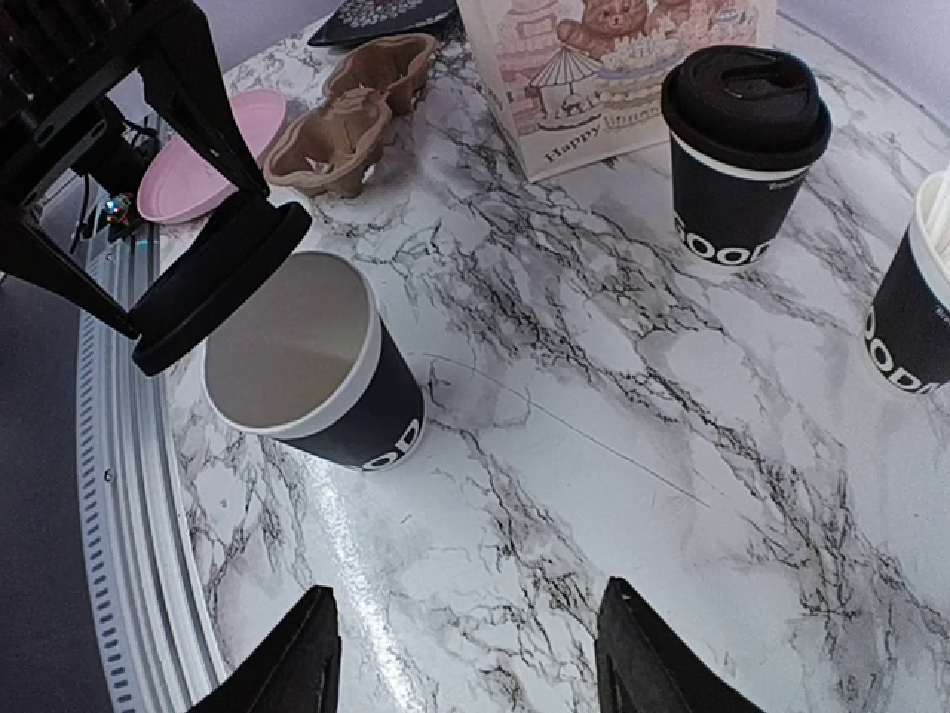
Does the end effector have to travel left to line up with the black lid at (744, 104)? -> No.
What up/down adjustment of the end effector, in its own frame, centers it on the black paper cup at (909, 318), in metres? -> You'd move 0.023 metres up.
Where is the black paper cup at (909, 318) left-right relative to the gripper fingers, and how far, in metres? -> Best guess: 0.215 metres right.
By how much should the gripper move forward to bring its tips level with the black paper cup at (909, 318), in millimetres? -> It's 107 millimetres.
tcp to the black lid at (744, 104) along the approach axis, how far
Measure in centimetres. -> 15.9 centimetres ahead.
